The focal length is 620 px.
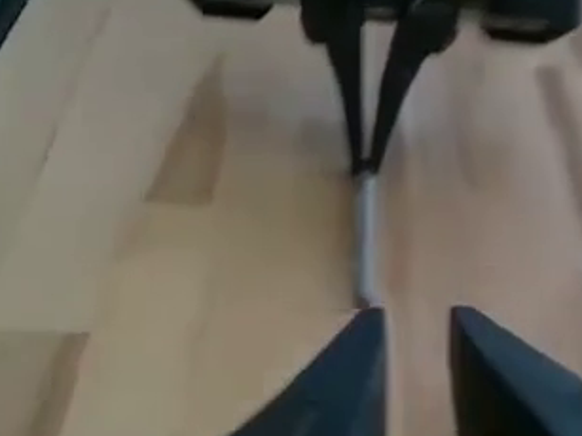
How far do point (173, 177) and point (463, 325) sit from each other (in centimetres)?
23.0

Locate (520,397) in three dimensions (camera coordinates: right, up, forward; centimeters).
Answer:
(2.7, -2.1, 6.8)

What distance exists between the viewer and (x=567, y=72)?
0.371 metres

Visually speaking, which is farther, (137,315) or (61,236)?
(61,236)

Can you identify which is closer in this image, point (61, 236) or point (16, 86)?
point (61, 236)

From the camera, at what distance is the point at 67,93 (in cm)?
34.2

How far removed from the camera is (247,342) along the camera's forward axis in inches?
9.81

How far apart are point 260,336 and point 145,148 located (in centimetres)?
12.1

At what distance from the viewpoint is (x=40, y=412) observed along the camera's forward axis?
0.755 feet

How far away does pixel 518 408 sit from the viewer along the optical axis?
6.7 centimetres

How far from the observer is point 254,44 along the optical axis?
37.5 cm

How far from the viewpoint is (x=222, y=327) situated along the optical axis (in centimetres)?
25.3

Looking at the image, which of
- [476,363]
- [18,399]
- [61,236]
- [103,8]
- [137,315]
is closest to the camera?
[476,363]

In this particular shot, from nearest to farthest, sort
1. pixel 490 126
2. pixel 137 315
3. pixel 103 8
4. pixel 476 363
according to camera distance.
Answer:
1. pixel 476 363
2. pixel 137 315
3. pixel 490 126
4. pixel 103 8

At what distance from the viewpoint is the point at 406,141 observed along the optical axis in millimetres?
327

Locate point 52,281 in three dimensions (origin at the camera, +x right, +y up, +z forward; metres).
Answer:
(-0.098, -0.026, 0.267)

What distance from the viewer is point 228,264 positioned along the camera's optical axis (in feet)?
0.895

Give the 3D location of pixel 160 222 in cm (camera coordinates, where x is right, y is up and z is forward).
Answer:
(-5.8, -0.2, 28.8)

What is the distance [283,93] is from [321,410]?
0.294 metres

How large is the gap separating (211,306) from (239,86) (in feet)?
0.469

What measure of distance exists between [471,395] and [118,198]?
23.8 centimetres

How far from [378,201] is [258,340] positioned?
0.093 m

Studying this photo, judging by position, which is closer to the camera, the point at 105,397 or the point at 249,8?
the point at 105,397
